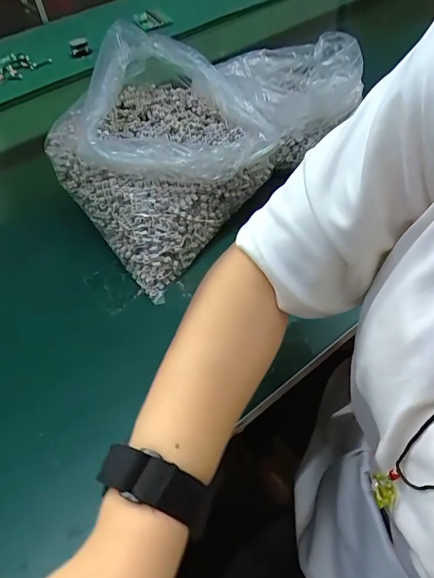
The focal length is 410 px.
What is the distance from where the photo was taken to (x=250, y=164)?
50.6 centimetres

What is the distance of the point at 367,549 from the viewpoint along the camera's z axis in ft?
1.21

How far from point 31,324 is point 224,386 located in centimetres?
29.9

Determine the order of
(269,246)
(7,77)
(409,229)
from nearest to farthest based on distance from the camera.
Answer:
(409,229)
(269,246)
(7,77)

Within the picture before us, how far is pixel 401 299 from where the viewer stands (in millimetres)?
223

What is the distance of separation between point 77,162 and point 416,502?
0.47 metres

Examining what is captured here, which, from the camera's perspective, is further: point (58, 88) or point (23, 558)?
point (58, 88)

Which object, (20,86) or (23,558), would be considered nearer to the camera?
(23,558)

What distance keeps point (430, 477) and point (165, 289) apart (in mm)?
335

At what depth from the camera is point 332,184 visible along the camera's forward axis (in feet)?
0.80

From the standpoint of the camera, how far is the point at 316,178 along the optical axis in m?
0.25

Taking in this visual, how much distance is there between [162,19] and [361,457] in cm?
119.5

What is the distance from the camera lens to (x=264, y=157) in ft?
1.68

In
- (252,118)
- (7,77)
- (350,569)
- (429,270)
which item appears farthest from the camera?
(7,77)

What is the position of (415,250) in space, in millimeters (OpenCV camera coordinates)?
(105, -20, 218)

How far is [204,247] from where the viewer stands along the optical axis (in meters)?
0.51

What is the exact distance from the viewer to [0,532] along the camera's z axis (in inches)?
13.34

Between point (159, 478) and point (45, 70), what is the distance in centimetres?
101.7

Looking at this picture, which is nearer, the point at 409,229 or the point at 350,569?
the point at 409,229

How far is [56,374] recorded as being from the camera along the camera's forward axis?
432mm

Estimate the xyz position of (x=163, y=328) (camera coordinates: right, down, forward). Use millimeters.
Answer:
(-61, 45, 469)

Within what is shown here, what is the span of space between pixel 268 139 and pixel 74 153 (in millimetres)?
234

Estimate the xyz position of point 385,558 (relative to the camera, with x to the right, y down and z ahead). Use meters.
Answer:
(0.144, 0.230, 0.351)
